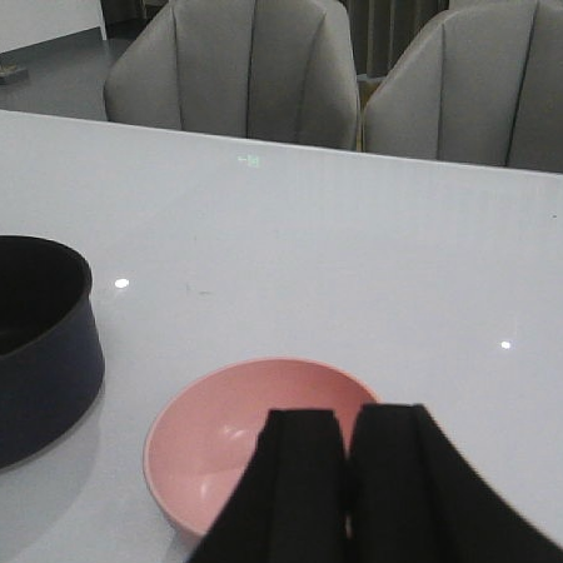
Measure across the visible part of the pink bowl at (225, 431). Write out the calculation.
Actual size: about 13.1 cm
Edge pixels: (149, 488), (343, 371)
Apparent size = sqrt((343 - 149)^2 + (488 - 371)^2) = 227 px
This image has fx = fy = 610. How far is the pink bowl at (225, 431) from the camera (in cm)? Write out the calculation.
Depth = focal length * actual size / apparent size = 610 * 13.1 / 227 = 35.2 cm
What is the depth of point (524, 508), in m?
0.36
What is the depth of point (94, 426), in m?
0.42
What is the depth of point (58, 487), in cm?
37.7
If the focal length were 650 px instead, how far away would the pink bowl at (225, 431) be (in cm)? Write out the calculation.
Depth = focal length * actual size / apparent size = 650 * 13.1 / 227 = 37.5 cm
